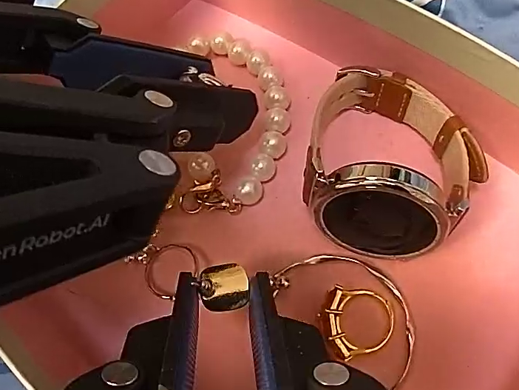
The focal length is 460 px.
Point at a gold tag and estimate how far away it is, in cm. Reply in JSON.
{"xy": [226, 287], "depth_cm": 12.1}
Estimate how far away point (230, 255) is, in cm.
14.9
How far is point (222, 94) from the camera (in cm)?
12.7
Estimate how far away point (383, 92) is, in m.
0.15
